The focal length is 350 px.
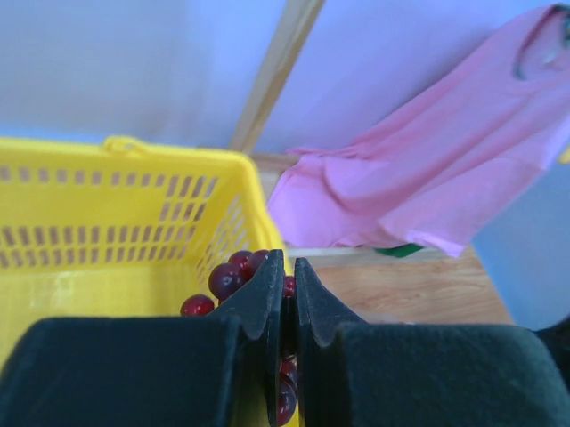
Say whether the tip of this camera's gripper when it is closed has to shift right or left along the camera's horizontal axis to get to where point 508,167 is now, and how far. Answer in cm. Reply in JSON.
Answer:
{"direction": "right", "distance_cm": 26.0}

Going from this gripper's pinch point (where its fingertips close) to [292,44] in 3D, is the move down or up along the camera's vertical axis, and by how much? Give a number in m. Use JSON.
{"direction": "up", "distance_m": 0.197}

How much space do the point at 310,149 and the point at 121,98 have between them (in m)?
0.392

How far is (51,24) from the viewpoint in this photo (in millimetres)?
452

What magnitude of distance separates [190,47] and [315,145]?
0.357 metres

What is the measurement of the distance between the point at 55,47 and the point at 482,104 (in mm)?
630

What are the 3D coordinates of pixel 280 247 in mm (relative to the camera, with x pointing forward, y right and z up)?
(364, -10, -32)

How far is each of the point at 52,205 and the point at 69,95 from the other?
0.254m

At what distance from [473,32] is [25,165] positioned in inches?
28.33

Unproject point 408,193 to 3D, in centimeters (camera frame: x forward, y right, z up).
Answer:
(60.1, 20.4, 4.0)

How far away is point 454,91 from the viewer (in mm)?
624

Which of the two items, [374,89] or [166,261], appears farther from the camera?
[374,89]

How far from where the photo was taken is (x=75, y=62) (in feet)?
1.646

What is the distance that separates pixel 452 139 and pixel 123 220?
1.624 feet

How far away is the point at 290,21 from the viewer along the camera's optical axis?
0.347 meters

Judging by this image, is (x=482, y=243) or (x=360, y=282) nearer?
(x=360, y=282)

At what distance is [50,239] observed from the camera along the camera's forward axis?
0.426 metres

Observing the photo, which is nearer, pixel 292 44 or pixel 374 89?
pixel 292 44

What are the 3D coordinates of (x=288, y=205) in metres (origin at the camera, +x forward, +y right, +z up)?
(0.716, -0.005, 0.024)

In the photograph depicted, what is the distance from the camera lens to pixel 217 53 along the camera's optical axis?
0.546 m

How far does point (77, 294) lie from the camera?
47.4 cm

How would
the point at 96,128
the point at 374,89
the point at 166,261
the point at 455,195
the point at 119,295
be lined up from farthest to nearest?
1. the point at 374,89
2. the point at 96,128
3. the point at 166,261
4. the point at 119,295
5. the point at 455,195

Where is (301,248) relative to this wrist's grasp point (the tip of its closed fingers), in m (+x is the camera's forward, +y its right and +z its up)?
(0.471, 0.020, -0.038)

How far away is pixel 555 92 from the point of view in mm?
403

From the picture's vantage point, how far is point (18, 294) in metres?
0.447

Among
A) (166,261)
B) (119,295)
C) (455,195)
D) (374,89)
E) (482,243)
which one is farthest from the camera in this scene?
(482,243)

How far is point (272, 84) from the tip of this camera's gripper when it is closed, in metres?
0.301
